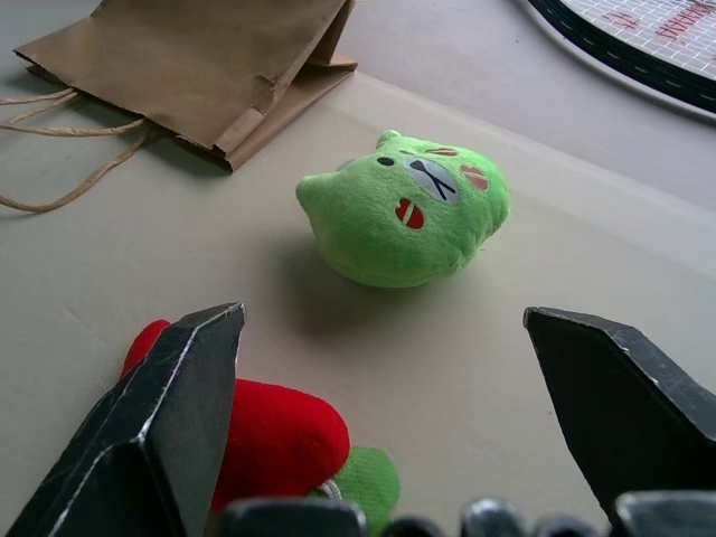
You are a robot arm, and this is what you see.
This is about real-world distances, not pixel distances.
**Any idea how far the point at (x=129, y=167) is from the point at (x=226, y=254)? Use a full sentence.**
distance from the point at (x=129, y=167) to the point at (x=226, y=254) is roughly 0.083 m

**From the camera's point of view, which is nearer: the point at (x=148, y=251) or the point at (x=415, y=434)? Use a full sentence.**
Between the point at (x=415, y=434) and the point at (x=148, y=251), the nearer to the camera turns out to be the point at (x=415, y=434).

**Where along the depth axis is the point at (x=187, y=322), counting from the camera? Use a full sentence.**
The distance from the camera to the point at (x=187, y=322) is 0.081 m.

**What's the length of the vector from the point at (x=148, y=251) to the point at (x=187, y=322)? Use a full sentence.**
Going straight from the point at (x=148, y=251) to the point at (x=187, y=322) covers 0.141 m.

**Depth-wise, which is further back, the point at (x=426, y=29) or the point at (x=129, y=167)? Use a full sentence.**
In terms of distance to the camera, between the point at (x=426, y=29) and the point at (x=129, y=167) the larger belongs to the point at (x=426, y=29).

**What's the range from the camera to the point at (x=226, y=254)? Use a full sentence.**
Along the camera's viewing axis, the point at (x=226, y=254) is 0.207 m out.

